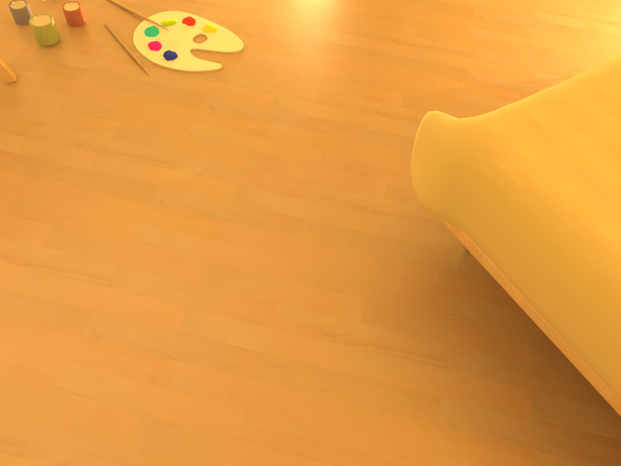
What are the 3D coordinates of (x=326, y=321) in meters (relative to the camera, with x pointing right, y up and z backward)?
(0.04, -0.21, -1.26)

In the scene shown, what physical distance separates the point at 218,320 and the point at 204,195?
373mm

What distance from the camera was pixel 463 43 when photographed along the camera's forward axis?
6.35 ft

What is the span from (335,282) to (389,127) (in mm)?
585

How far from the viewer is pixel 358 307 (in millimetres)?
1284

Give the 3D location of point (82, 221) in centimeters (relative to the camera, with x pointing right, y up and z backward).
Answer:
(-58, 3, -137)

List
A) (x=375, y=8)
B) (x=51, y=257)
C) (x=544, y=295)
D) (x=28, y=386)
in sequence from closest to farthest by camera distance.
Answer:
(x=544, y=295) → (x=28, y=386) → (x=51, y=257) → (x=375, y=8)

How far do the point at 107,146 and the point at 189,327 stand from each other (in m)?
0.63

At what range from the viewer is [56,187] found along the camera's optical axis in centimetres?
143

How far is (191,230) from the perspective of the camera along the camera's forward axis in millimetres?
1380

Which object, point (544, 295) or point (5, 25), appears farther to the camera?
point (5, 25)

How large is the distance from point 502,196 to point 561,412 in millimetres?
527

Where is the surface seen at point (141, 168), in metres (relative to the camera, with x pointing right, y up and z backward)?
(-0.47, 0.18, -1.49)

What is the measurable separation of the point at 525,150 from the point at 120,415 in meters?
0.96

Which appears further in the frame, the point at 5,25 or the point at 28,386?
the point at 5,25

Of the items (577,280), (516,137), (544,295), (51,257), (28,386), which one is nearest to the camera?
(577,280)

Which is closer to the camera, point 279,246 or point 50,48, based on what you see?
point 279,246

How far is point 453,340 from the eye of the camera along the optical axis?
125cm

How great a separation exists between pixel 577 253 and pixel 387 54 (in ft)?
3.84

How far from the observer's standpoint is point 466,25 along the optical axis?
2.00 m

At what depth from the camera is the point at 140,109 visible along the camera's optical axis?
1622 millimetres

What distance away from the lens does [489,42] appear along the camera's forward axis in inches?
76.8

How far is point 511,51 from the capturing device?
193 centimetres
